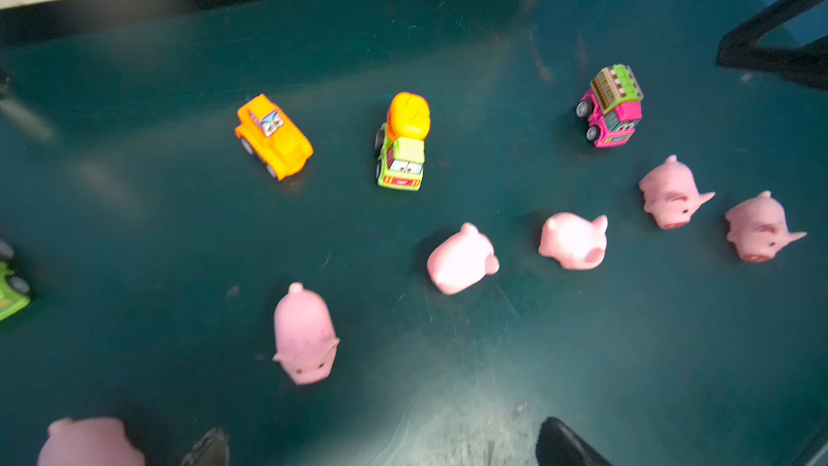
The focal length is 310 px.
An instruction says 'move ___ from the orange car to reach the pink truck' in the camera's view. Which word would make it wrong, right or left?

left

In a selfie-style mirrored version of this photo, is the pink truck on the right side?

no

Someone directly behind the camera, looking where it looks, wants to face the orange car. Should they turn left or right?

left

